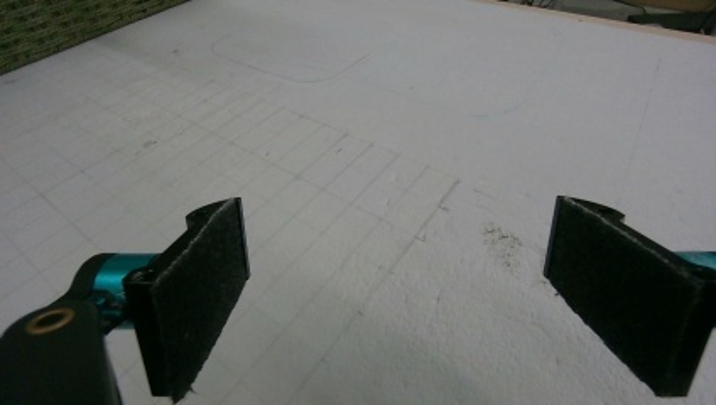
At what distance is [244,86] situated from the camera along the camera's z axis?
0.29 metres

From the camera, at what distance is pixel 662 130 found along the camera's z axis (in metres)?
0.23

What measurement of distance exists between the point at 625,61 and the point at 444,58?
14.0 cm

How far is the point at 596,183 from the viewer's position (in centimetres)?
19.8

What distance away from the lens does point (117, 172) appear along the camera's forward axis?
0.733ft

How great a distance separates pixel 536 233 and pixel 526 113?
0.10 meters

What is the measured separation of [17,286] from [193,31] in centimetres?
29.3

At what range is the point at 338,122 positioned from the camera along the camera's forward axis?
24.8 cm

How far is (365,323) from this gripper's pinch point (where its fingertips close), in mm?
58

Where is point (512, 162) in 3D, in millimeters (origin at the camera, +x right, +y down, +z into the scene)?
(90, -23, 212)

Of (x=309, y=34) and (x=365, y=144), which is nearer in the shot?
(x=365, y=144)

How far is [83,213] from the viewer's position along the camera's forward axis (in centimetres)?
20.1

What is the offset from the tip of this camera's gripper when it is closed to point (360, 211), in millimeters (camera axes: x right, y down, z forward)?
(-7, -1, 80)

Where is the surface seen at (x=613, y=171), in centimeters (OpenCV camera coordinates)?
(14.3, -1.7, 20.4)

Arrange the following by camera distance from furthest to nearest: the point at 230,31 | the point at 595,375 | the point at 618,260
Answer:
the point at 230,31 → the point at 595,375 → the point at 618,260

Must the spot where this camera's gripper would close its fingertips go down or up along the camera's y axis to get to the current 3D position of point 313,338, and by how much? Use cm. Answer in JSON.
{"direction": "down", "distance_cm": 4.8}

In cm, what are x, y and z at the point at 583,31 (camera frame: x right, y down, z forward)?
(20.3, -15.4, 32.8)

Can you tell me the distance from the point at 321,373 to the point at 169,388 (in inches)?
3.27

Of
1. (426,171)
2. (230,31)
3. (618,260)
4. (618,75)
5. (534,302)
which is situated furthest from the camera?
(230,31)

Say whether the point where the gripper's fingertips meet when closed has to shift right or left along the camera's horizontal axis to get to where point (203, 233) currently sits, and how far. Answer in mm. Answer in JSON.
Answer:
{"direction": "left", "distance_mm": 41}

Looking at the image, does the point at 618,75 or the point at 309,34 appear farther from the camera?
the point at 309,34

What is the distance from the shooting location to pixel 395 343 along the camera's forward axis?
14.4cm

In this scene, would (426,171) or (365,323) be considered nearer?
(365,323)

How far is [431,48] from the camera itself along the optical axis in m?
0.32

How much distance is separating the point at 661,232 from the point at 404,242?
0.402 ft

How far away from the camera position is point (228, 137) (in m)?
0.24

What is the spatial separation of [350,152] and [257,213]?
0.223ft
